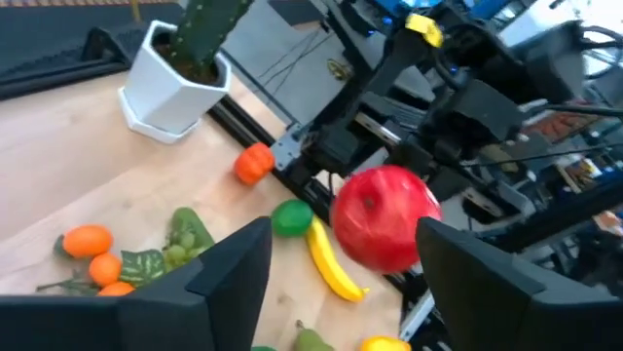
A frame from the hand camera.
The side offset from the fingertips to the large round red fruit works out to 37 millimeters to the right.
The side offset from the fingertips to the white potted green cactus works out to 197 millimeters to the left.
The side offset from the fingertips to the white pot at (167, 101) works out to 224 millimeters to the left.
The forward offset of the white potted green cactus from the gripper's fingertips along the gripper's axis is 353 millimeters.
In the gripper's forward direction, the gap from the tips to the white pot measures 371 millimeters.
